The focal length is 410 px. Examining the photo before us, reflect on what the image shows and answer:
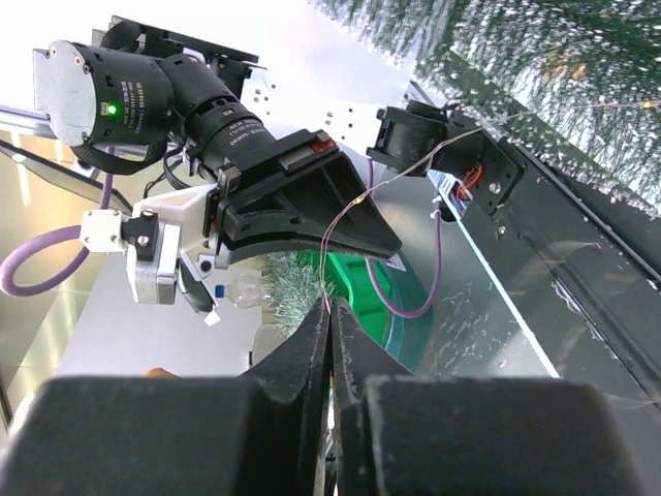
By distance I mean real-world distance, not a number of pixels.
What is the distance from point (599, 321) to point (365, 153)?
0.312 metres

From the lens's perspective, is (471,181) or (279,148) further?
(471,181)

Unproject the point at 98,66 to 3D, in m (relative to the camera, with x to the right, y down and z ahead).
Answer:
(-0.128, -0.101, 0.217)

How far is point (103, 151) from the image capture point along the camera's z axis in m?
0.243

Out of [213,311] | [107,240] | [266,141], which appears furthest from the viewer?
[213,311]

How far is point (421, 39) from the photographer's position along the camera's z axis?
0.561ft

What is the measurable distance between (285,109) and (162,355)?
6.219 ft

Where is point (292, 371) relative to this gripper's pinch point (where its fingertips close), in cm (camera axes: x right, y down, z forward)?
(-0.6, 0.4, -7.0)

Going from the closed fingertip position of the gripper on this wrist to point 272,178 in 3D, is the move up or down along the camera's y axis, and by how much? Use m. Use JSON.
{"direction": "up", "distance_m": 0.066}

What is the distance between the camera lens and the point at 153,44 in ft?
0.953

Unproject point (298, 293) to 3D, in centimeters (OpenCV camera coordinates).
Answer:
(-6.1, 7.1, 69.0)

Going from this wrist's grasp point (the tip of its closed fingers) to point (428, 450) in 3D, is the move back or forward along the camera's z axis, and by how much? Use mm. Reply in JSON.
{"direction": "back", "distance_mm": 117}

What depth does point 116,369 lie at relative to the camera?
2.012 metres

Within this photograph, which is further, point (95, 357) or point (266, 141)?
point (95, 357)

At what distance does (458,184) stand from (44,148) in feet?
2.410

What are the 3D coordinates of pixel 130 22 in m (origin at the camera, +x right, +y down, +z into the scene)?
(-0.147, -0.166, 0.289)

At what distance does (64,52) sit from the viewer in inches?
8.40

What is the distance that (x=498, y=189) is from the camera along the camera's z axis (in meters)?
0.493

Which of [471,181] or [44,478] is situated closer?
[44,478]

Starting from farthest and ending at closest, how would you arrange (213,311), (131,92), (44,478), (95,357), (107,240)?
1. (95,357)
2. (213,311)
3. (131,92)
4. (107,240)
5. (44,478)

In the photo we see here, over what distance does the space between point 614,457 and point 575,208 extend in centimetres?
43.0

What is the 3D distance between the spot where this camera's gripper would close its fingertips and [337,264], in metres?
0.404

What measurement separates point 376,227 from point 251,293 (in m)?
0.692

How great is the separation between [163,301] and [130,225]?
51mm

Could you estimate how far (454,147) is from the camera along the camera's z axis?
51.4 centimetres

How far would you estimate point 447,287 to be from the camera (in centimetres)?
57.4

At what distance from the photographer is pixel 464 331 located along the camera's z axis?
0.526 metres
